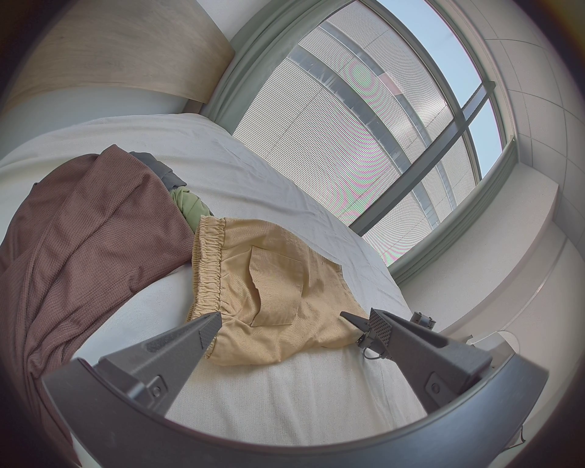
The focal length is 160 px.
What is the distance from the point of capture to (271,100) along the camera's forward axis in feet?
2.85

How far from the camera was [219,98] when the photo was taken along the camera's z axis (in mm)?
740

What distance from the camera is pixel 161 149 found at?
0.32 meters

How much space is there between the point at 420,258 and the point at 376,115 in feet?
5.06

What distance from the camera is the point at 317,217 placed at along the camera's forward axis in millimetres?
853

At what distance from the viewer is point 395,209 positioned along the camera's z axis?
1336 millimetres

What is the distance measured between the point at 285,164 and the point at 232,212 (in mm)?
908

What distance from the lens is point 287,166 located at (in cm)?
115.1

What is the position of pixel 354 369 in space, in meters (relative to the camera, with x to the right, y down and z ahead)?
(0.139, 0.303, 0.271)

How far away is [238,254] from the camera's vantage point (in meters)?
0.20

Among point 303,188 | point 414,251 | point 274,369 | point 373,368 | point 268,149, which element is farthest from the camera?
point 414,251

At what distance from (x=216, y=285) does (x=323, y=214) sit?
90.3cm

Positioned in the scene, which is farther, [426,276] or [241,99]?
[426,276]

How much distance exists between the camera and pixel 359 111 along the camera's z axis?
94.1 cm

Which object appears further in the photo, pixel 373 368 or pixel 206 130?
pixel 206 130

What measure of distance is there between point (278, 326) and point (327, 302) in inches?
7.35

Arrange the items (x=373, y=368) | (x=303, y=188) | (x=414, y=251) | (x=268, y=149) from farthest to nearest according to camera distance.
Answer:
1. (x=414, y=251)
2. (x=303, y=188)
3. (x=268, y=149)
4. (x=373, y=368)

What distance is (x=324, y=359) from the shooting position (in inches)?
9.90

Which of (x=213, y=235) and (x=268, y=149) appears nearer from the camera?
(x=213, y=235)

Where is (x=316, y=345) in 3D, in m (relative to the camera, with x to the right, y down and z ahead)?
(0.045, 0.202, 0.250)

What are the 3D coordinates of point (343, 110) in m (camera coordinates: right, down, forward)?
(0.372, -0.904, 0.937)

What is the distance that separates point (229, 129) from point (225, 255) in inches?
42.10

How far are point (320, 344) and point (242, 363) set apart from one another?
154 millimetres
